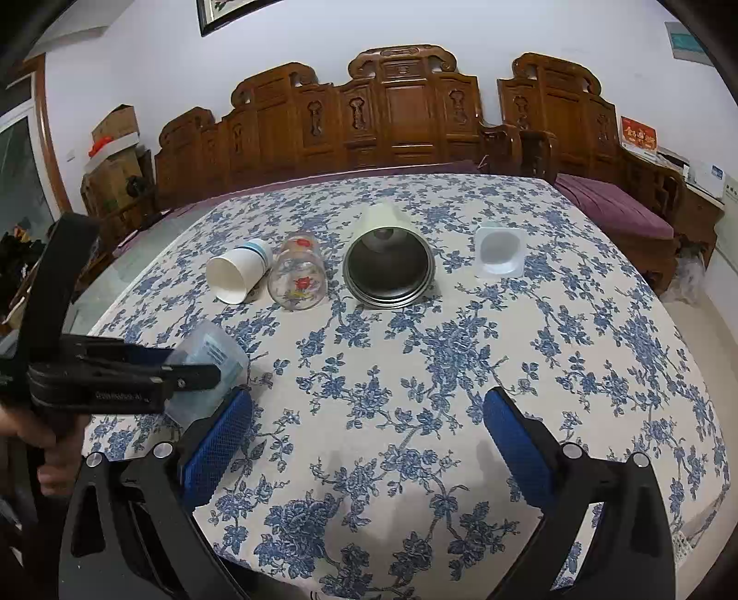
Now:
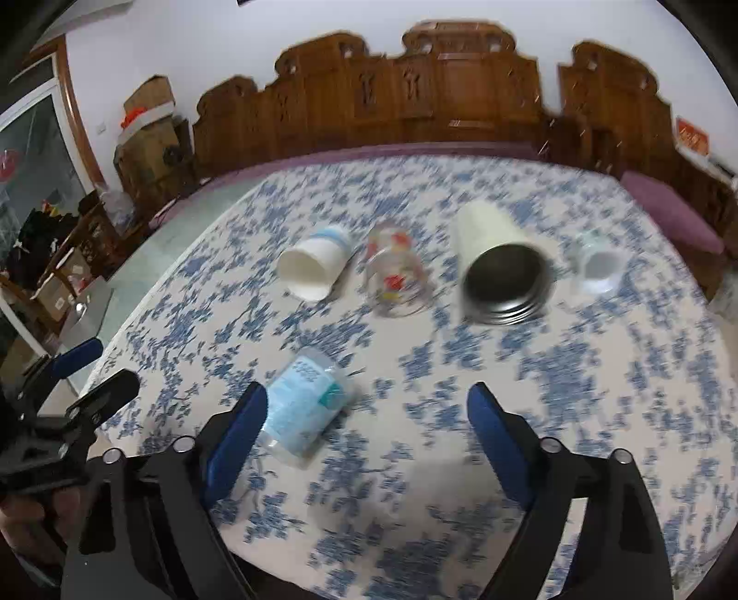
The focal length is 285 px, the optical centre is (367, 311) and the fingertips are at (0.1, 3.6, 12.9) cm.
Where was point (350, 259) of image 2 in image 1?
[270, 268]
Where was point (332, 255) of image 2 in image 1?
[250, 262]
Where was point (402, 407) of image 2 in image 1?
[295, 380]
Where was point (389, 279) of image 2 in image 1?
[299, 280]
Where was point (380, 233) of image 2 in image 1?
[289, 240]
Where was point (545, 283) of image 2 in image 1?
[434, 266]
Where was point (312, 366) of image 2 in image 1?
[219, 348]
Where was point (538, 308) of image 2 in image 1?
[431, 291]
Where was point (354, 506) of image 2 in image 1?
[247, 465]
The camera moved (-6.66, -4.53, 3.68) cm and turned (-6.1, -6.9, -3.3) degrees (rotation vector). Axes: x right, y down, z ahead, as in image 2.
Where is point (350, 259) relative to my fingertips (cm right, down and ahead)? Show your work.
Match in image 1: (270, 268)
Lens distortion: too large to triangulate
Depth ≈ 35.8 cm
Right of the camera = (x − centre x) × depth ÷ focal length = (350 − 367) × 35.8 ÷ 285 = -2.1 cm
Down from the camera = (y − centre y) × depth ÷ focal length = (259 − 311) × 35.8 ÷ 285 = -6.5 cm
Offset = (right, down, depth) − fingertips = (-2.1, -6.5, 35.8) − (0.1, 3.6, 12.9) = (-2.2, -10.1, 22.9) cm
Would the fingertips close on that exact spot? no
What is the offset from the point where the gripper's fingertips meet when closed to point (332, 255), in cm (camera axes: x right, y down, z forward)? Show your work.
Match in image 1: (250, 262)
Lens distortion: too large to triangulate
Depth ≈ 31.0 cm
Right of the camera = (x − centre x) × depth ÷ focal length = (332 − 367) × 31.0 ÷ 285 = -3.8 cm
Down from the camera = (y − centre y) × depth ÷ focal length = (255 − 311) × 31.0 ÷ 285 = -6.1 cm
Offset = (right, down, depth) − fingertips = (-3.8, -6.1, 31.0) − (0.1, 3.6, 12.9) = (-3.9, -9.7, 18.1) cm
Would the fingertips close on that exact spot? no
